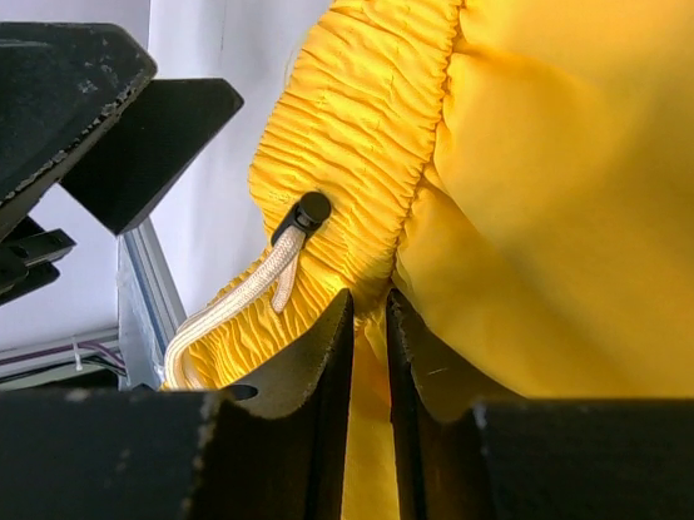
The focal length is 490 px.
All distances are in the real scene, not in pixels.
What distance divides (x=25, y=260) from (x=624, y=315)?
0.199m

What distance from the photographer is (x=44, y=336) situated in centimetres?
58.4

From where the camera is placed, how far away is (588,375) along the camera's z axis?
102 mm

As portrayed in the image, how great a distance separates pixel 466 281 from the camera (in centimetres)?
12.5

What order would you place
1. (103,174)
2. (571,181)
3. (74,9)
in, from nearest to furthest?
(571,181) < (103,174) < (74,9)

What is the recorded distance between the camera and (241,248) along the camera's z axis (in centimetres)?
24.4

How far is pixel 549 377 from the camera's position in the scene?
107 millimetres

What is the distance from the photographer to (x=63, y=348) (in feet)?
1.979

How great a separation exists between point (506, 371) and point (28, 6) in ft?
1.288

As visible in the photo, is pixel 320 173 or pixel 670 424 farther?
pixel 320 173

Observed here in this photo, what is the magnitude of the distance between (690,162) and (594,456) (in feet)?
0.257

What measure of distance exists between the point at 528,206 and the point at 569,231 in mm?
11

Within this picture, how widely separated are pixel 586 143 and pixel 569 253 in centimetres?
2.3

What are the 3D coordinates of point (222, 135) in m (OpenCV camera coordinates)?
(-0.063, -0.063, 0.251)

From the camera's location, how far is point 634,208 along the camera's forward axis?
95 mm

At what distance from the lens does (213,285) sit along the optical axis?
284mm

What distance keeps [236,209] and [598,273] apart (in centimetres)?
18.2

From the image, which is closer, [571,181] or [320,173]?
[571,181]

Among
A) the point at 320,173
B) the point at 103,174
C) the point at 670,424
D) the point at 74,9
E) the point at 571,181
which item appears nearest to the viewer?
the point at 670,424

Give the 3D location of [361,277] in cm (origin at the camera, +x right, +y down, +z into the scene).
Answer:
(0.4, 0.5, 14.5)

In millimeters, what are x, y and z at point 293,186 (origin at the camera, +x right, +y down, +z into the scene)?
(-16, -23, 154)

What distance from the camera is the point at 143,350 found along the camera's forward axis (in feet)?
1.564
